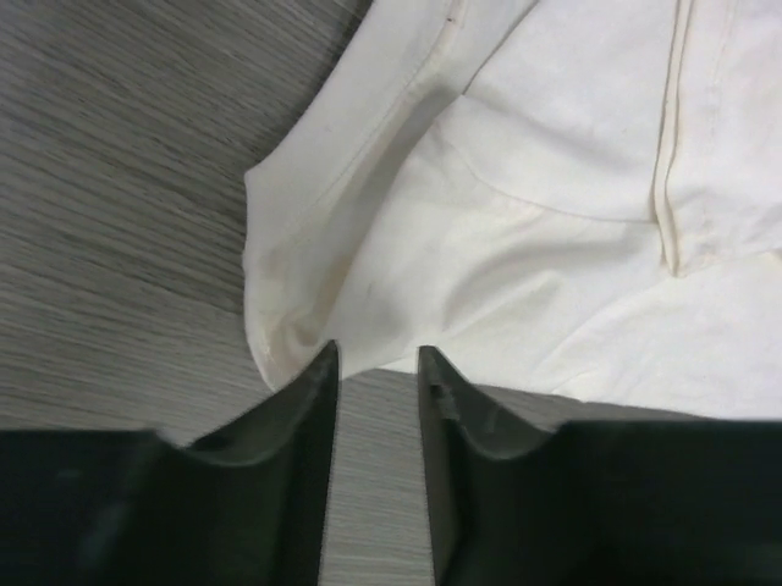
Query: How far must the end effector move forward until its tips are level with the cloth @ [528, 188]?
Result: 6.6 centimetres
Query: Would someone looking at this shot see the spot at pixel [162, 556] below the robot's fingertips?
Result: Yes
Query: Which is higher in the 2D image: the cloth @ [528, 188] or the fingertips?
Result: The cloth @ [528, 188]
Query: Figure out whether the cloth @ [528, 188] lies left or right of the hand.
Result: Right
